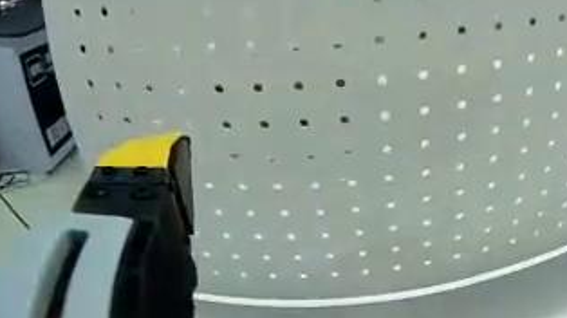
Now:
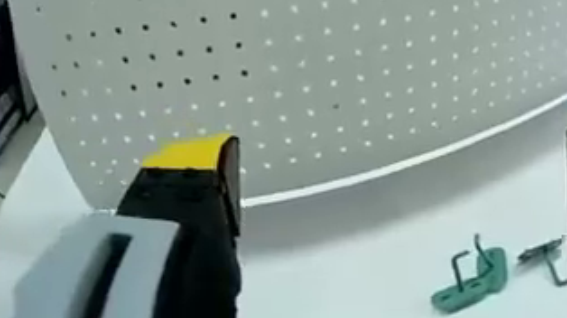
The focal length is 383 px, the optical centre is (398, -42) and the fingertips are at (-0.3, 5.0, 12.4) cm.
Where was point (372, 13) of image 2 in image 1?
[487, 84]
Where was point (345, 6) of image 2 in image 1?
[457, 76]
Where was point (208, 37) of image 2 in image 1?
[300, 114]
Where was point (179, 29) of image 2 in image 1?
[268, 97]
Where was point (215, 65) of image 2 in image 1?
[307, 145]
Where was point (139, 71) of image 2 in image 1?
[213, 140]
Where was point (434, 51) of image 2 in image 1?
[557, 129]
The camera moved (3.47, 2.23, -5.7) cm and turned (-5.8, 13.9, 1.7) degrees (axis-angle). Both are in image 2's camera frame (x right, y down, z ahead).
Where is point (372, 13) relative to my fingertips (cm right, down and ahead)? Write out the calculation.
Same point in image 1: (487, 84)
Lens distortion: too large to triangulate
Depth ≈ 33.6 cm
Right of the camera = (x − centre x) × depth / focal length = (372 − 398) × 33.6 / 383 = -2.3 cm
Down from the camera = (y − centre y) × depth / focal length = (13 − (-42)) × 33.6 / 383 = 4.8 cm
Offset = (right, down, depth) − fingertips = (-2.3, 4.8, 33.6) − (-0.3, 5.0, 12.4) = (-2.0, -0.2, 21.2) cm
Is that point where the fingertips would close? no
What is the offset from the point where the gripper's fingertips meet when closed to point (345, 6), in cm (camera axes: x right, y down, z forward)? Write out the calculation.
Same point in image 1: (457, 76)
Lens distortion: too large to triangulate
Depth ≈ 32.5 cm
Right of the camera = (x − centre x) × depth / focal length = (345 − 398) × 32.5 / 383 = -4.5 cm
Down from the camera = (y − centre y) × depth / focal length = (6 − (-42)) × 32.5 / 383 = 4.1 cm
Offset = (right, down, depth) − fingertips = (-4.5, 4.1, 32.5) − (-0.3, 5.0, 12.4) = (-4.2, -0.9, 20.1) cm
Is that point where the fingertips would close? no
